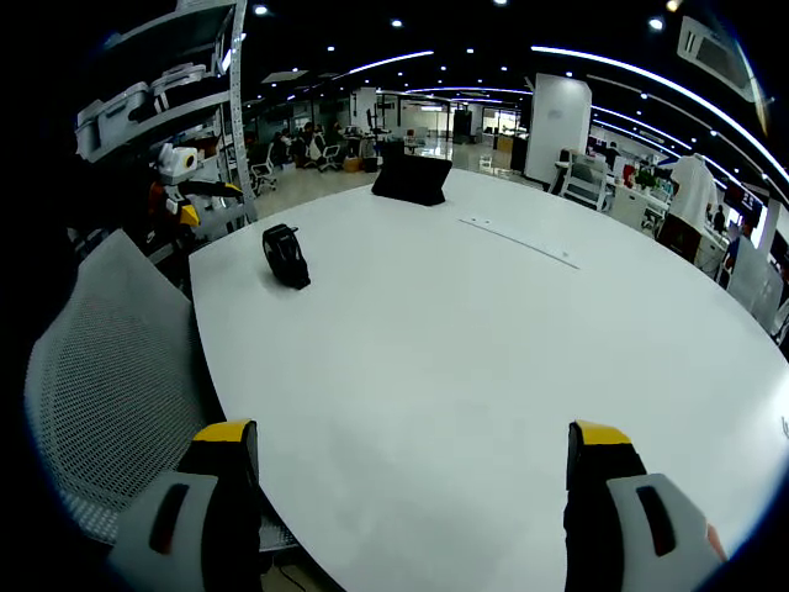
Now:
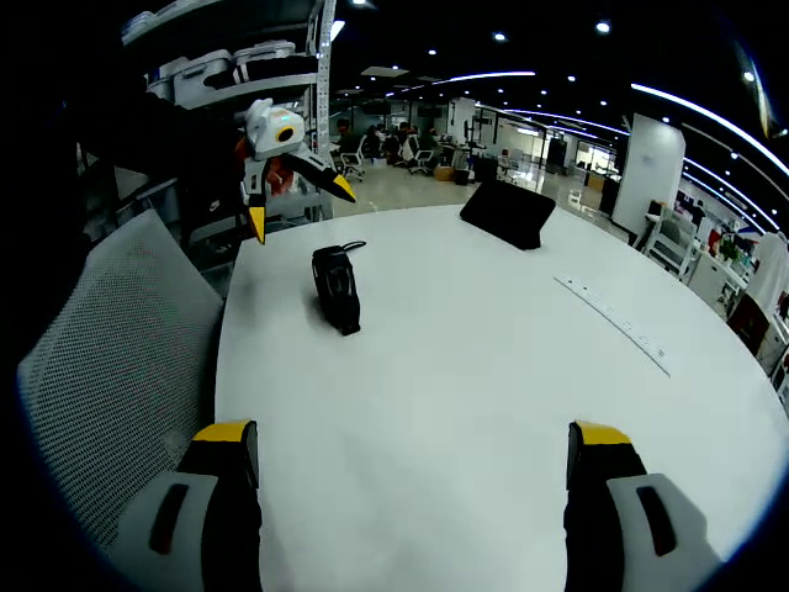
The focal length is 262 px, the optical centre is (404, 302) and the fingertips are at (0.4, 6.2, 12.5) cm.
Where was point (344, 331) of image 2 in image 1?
[298, 286]
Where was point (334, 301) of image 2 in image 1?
[287, 264]
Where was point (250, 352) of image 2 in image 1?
[227, 335]
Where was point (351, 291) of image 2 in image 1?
[299, 256]
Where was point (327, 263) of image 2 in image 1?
[277, 236]
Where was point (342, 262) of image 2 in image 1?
[288, 232]
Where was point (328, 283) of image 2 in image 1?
[280, 250]
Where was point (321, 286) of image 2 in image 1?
[273, 259]
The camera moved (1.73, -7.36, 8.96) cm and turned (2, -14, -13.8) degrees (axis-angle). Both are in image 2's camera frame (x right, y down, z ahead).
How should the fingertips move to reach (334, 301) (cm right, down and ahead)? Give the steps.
Match in image 1: (287, 264)
Lens distortion: too large to triangulate
Depth ≈ 30.8 cm
Right of the camera ≈ -8.4 cm
Down from the camera ≈ -0.2 cm
From the fingertips = (right, down, depth) - fingertips = (-8.4, -0.2, 30.8) - (0.4, 6.2, 12.5) = (-8.8, -6.4, 18.3) cm
Between the fingers? no
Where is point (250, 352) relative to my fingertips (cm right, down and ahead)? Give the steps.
Match in image 1: (227, 335)
Lens distortion: too large to triangulate
Depth ≈ 28.6 cm
Right of the camera ≈ -19.4 cm
Down from the camera ≈ 6.2 cm
From the fingertips = (right, down, depth) - fingertips = (-19.4, 6.2, 28.6) - (0.4, 6.2, 12.5) = (-19.8, 0.0, 16.1) cm
Between the fingers? no
